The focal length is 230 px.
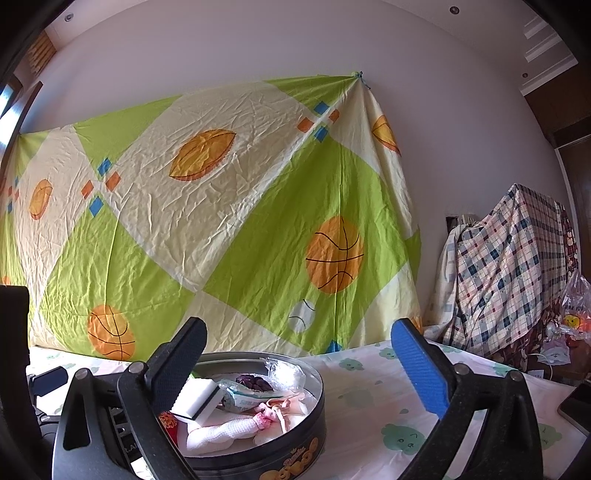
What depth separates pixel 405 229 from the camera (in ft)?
1.62

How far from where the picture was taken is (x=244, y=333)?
17.93 inches

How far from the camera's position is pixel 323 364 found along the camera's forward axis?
0.42 meters

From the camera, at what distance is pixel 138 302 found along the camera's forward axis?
0.38 metres

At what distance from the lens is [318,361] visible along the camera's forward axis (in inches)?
16.96

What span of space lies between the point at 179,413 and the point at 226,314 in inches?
10.84

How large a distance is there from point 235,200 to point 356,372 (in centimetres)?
40.9

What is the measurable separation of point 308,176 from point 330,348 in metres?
0.39

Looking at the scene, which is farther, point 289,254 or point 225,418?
point 289,254

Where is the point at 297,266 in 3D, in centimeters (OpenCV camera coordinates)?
(-0.2, 2.6, 47.9)

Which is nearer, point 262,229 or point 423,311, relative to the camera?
point 262,229

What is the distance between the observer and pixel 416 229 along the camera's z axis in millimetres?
504

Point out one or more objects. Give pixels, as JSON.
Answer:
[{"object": "tin", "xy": [295, 454]}, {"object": "plaid cloth", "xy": [509, 266]}, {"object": "dark phone", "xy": [578, 406]}, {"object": "plastic bag", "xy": [574, 310]}]

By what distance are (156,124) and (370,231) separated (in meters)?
0.58

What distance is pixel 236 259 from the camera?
0.44 meters

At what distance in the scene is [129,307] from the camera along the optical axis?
1.240 feet

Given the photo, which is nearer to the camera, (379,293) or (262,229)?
(262,229)

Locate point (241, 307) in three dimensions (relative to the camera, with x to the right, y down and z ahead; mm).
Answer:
(-119, 112, 457)
